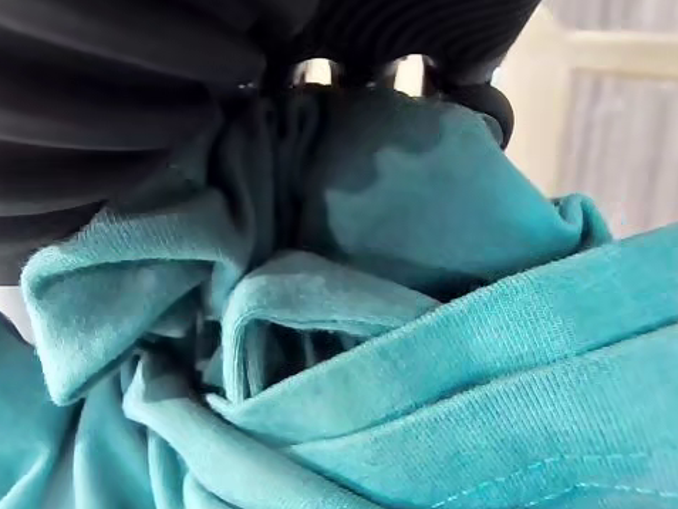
how far between the teal cloth at (462, 354) and the surface at (637, 484)
In m, please. Format: JSON

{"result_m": 0.032}

Given the surface at (654, 256) and the surface at (37, 492), return the one closer to the camera. Format: JSON

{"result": "surface at (654, 256)"}

distance from camera to the teal cloth at (462, 354) (m)? Format: JSON

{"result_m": 0.064}

Distance between the surface at (654, 256) and the surface at (208, 120) please
In m, please. Format: JSON

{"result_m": 0.068}

